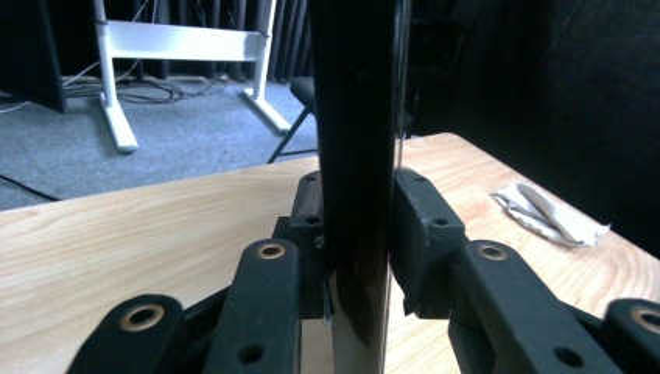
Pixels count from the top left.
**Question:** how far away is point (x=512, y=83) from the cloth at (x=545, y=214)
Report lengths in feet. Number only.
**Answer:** 3.4

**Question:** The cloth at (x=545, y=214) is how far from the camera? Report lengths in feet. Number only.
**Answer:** 1.6

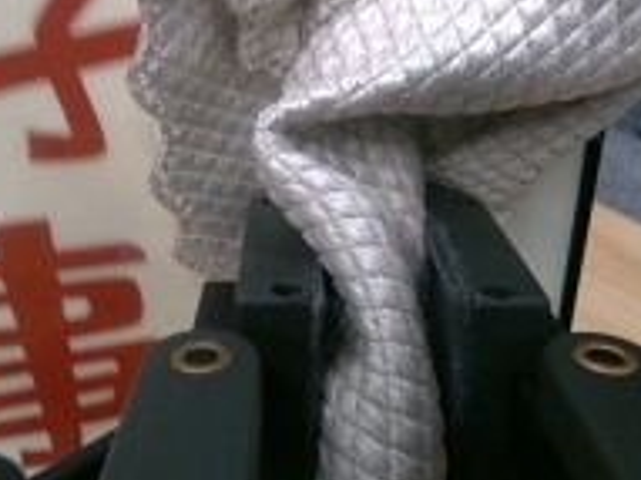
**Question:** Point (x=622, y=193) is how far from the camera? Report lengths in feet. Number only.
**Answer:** 4.5

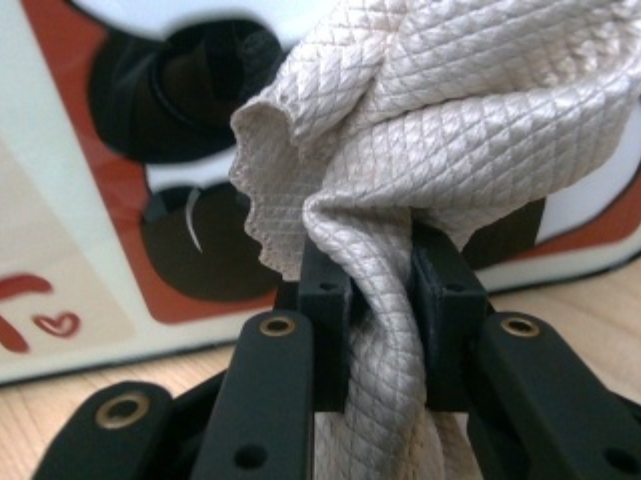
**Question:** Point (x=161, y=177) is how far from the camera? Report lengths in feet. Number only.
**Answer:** 0.3

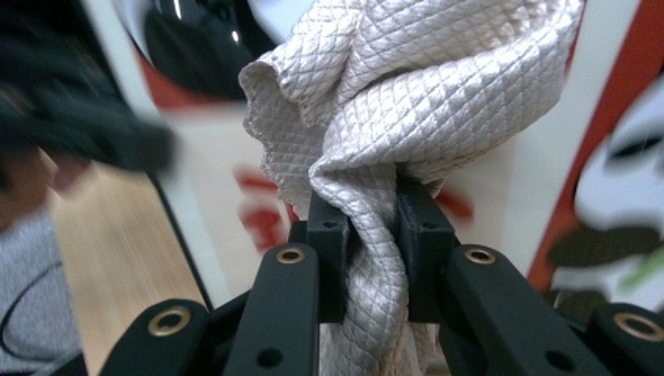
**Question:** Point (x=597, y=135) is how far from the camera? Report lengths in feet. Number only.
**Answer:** 0.4

